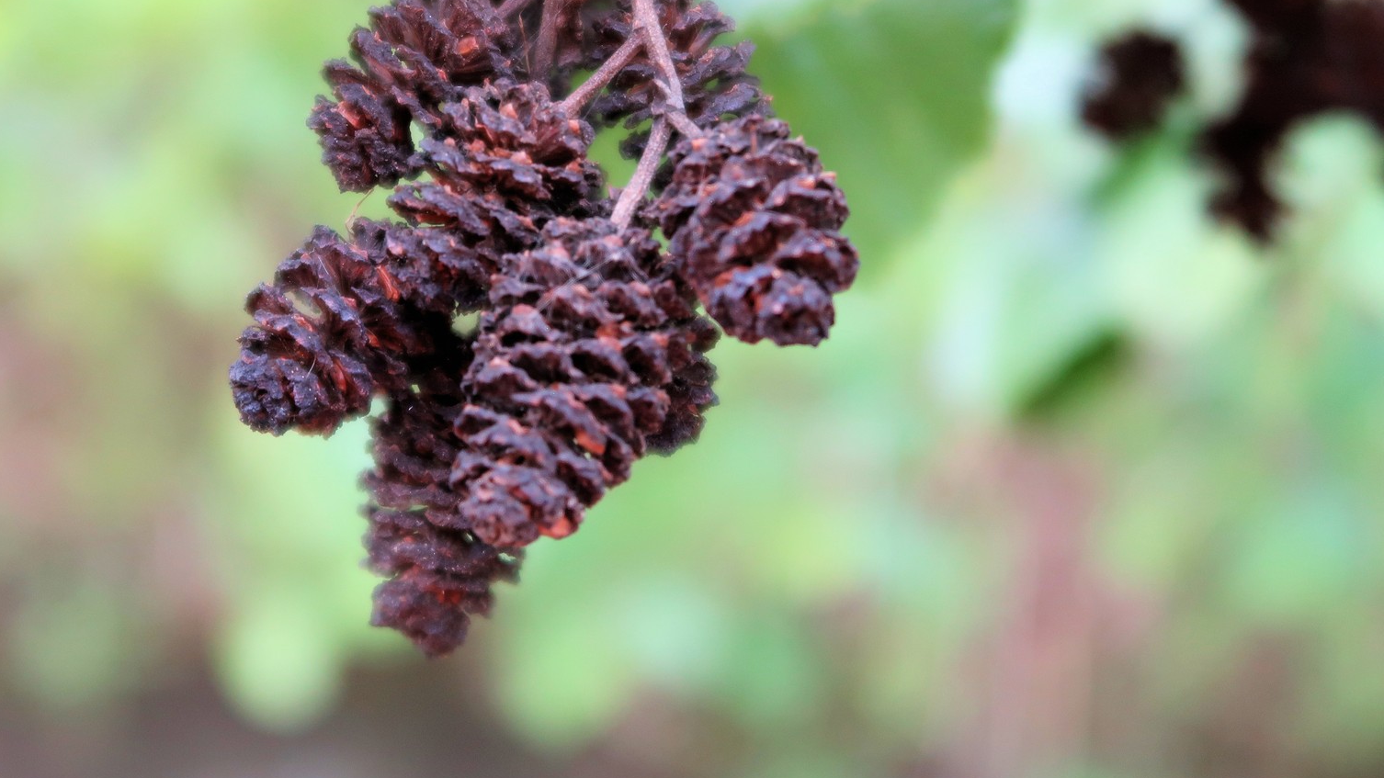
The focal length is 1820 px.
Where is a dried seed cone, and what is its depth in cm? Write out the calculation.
Pixel: (575, 377)
Endpoints: (493, 543), (648, 232)
Size in pixels = √((648 - 493)² + (543 - 232)²) = 347 px
Actual size ≈ 1.7 cm
Depth = focal length · actual size / size in pixels = 1820 · 1.7 / 347 = 8.9 cm
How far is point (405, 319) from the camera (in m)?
0.097
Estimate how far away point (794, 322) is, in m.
0.087
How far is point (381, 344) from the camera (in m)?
0.097
